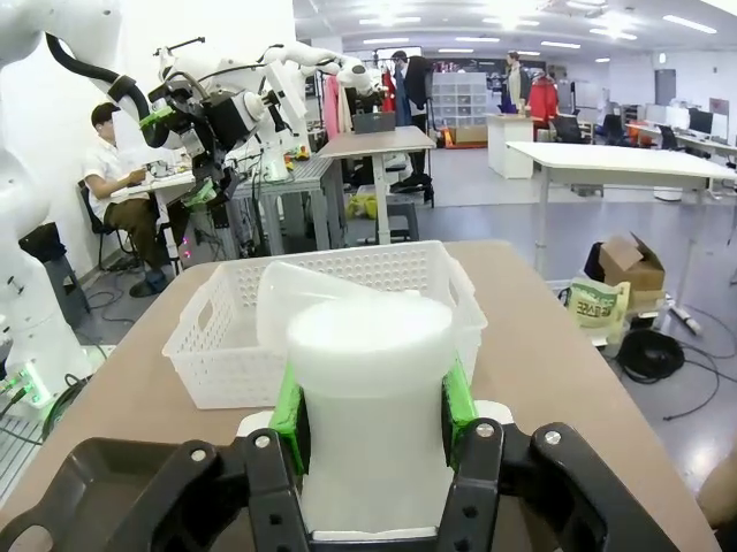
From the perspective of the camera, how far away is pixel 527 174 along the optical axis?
4697 millimetres

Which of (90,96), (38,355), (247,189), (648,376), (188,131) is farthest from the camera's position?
(90,96)

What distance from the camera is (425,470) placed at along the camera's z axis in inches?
4.75

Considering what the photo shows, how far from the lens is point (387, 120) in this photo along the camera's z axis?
2.65m

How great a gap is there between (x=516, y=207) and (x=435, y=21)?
329.2 cm

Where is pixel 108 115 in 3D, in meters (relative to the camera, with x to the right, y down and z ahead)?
(-1.493, -0.978, 1.922)

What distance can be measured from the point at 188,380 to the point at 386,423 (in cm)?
29.5

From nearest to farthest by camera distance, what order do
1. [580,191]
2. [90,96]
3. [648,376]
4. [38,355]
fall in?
1. [38,355]
2. [648,376]
3. [90,96]
4. [580,191]

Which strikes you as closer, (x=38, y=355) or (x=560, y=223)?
(x=38, y=355)

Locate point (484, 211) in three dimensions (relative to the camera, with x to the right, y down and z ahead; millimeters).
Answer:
(1056, -691, 3705)

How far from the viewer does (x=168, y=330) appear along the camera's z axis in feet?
1.71

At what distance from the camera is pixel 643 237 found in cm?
298.6

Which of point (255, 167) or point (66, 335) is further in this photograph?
point (255, 167)

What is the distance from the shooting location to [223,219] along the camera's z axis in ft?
7.29

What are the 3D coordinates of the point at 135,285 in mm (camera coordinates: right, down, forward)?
(-1735, -2, 2764)

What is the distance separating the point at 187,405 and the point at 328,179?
2094 mm

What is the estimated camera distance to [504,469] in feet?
0.30

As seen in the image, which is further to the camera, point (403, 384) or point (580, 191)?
point (580, 191)

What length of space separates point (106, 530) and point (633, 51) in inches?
286.13

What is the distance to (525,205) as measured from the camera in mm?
3824

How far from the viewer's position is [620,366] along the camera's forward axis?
5.350 feet

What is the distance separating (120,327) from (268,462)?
2682mm

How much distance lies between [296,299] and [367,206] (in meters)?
3.32
